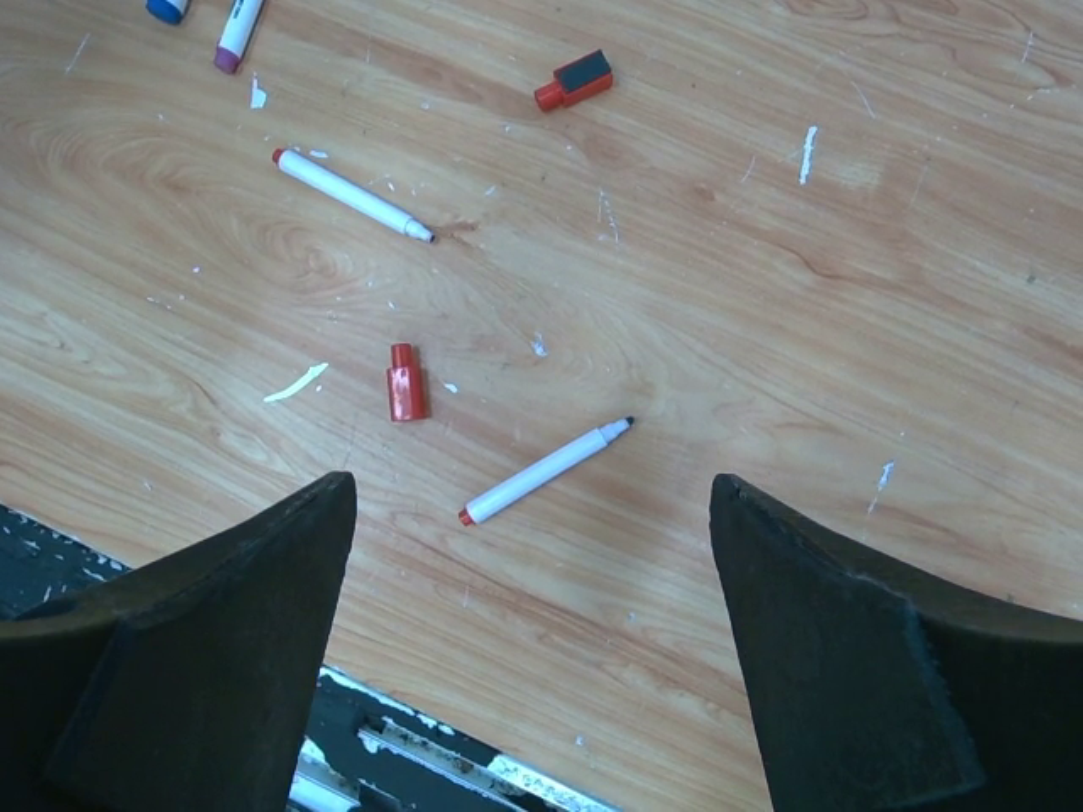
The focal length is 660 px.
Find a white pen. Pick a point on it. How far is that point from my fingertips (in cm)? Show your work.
Where the fingertips would meet: pixel (508, 488), depth: about 14.9 cm
White pen: pixel (566, 457), depth: about 28.2 cm
Ahead = object depth - fingertip depth = 28.2 - 14.9 = 13.3 cm
Right of the fingertips: about 1.9 cm
Down from the fingertips: about 0.4 cm
Total distance = sqrt(ahead^2 + right^2 + down^2) = sqrt(13.3^2 + 1.9^2 + 0.4^2) = 13.4 cm
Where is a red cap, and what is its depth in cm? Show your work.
Position in the image: (403, 376)
Edges: (398, 344), (410, 420)
Span in the image = sqrt((410 - 398)^2 + (420 - 344)^2) = 77 px
Physical span: about 3.4 cm
Depth = focal length * physical span / span in the image = 660 * 3.4 / 77 = 29.1 cm
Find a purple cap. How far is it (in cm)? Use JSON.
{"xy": [227, 60], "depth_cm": 30.0}
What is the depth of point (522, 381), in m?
0.292
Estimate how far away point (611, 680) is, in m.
0.285
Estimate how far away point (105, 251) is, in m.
0.310
